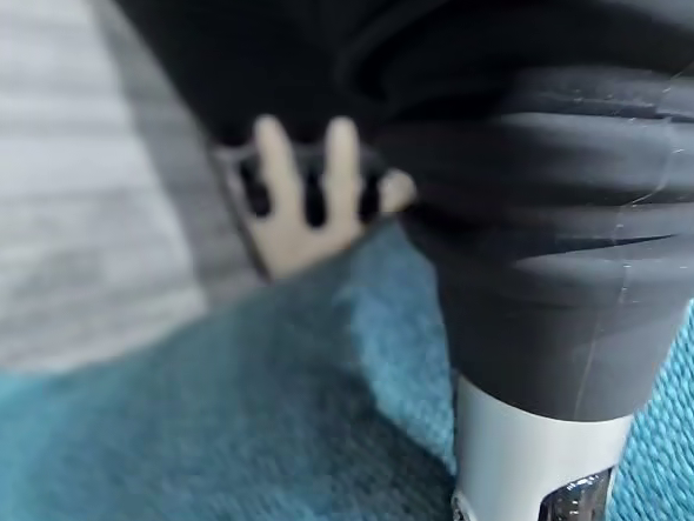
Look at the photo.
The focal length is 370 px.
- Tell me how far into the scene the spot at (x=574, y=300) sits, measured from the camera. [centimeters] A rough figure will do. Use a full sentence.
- As far as I can tell, the spot at (x=574, y=300) is 7 centimeters from the camera.
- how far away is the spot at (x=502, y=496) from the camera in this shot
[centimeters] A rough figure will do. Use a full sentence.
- The distance from the camera to the spot at (x=502, y=496) is 8 centimeters.
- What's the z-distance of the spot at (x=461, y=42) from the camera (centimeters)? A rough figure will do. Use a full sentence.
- From where the picture was taken, the spot at (x=461, y=42) is about 7 centimeters away.
